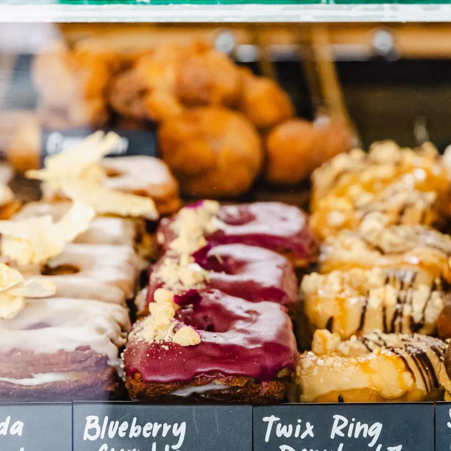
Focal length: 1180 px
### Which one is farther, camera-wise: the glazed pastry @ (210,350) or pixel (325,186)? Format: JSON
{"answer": "pixel (325,186)"}

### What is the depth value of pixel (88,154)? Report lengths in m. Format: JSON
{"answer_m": 0.857}

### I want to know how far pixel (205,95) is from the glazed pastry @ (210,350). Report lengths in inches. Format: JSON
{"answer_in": 14.1}

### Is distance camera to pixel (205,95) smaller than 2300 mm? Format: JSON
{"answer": true}

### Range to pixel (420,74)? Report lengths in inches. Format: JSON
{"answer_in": 38.1}

